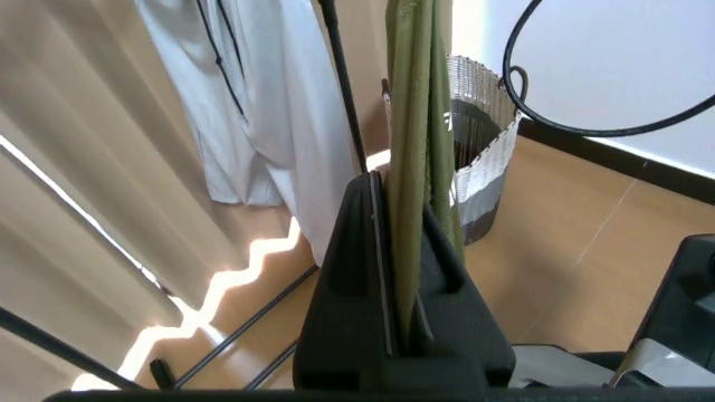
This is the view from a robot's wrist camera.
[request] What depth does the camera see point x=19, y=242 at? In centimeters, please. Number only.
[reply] 82
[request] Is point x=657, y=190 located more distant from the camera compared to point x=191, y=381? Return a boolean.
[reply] true
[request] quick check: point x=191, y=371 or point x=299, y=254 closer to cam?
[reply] point x=191, y=371
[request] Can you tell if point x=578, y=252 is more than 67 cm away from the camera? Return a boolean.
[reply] true
